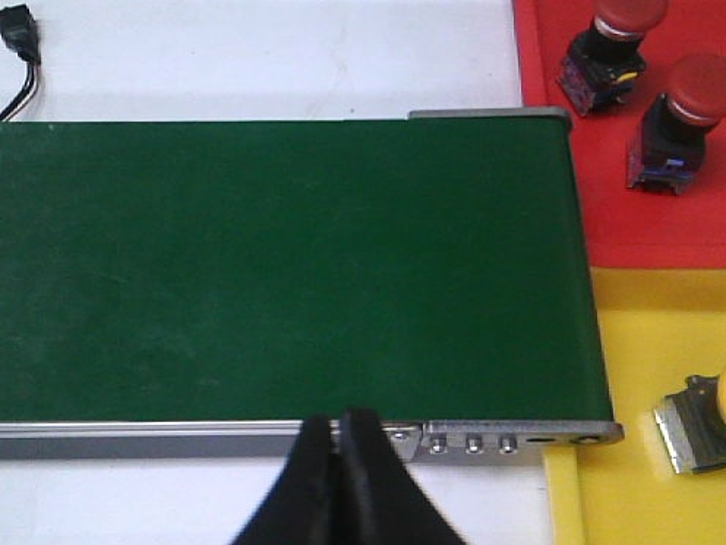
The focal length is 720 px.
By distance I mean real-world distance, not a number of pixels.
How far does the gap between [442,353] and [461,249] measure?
0.051 m

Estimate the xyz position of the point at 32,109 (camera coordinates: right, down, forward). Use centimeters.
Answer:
(-20.3, -10.0, 43.9)

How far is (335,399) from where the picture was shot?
0.298 m

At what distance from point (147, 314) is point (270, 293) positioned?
0.054 meters

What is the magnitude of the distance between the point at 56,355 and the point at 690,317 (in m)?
0.312

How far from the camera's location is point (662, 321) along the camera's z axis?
38.5 centimetres

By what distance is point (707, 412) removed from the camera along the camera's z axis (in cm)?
32.1

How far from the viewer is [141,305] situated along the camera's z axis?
31.3 cm

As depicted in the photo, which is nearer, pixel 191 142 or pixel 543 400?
pixel 543 400

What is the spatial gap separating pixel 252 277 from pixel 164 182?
0.066 meters

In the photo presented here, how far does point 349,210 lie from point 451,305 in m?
0.065

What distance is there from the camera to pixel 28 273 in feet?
1.045

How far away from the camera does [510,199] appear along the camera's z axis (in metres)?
0.338

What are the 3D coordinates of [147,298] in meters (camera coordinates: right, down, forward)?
(-0.095, 0.011, 0.315)

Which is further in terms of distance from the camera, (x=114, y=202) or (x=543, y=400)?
(x=114, y=202)

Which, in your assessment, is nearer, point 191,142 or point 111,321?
point 111,321

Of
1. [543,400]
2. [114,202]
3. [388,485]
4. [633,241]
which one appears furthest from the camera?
[633,241]

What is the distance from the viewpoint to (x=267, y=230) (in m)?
0.330

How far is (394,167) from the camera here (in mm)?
345

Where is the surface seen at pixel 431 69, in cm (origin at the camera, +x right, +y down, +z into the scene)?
(4.3, -12.8, 45.8)

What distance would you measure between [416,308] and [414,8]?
251 millimetres

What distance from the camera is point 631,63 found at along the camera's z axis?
0.406m

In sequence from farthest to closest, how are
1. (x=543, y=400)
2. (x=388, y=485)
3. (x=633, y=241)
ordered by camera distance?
1. (x=633, y=241)
2. (x=543, y=400)
3. (x=388, y=485)
